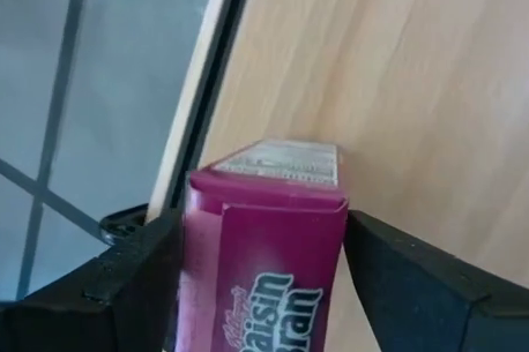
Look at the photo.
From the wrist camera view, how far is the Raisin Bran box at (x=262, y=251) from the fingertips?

2.0 centimeters.

